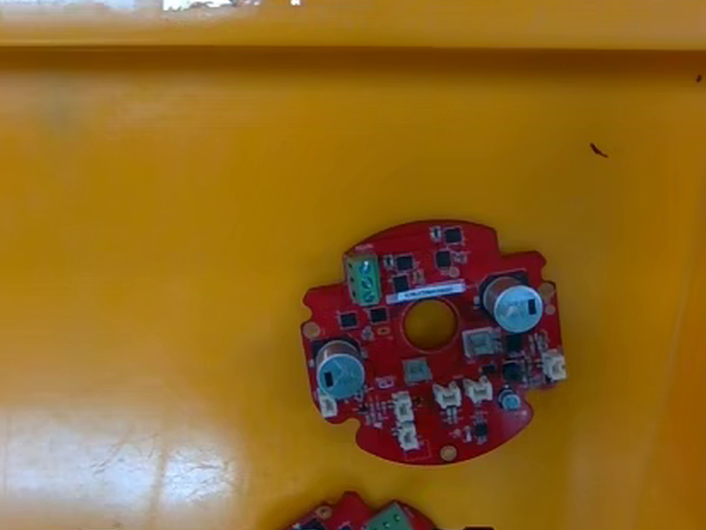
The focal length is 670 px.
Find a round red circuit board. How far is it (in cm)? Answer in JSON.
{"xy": [356, 341], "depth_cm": 24.0}
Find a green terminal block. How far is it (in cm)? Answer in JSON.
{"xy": [363, 276], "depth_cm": 22.7}
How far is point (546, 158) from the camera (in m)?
0.228
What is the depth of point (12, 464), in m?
0.267
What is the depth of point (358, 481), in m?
0.270
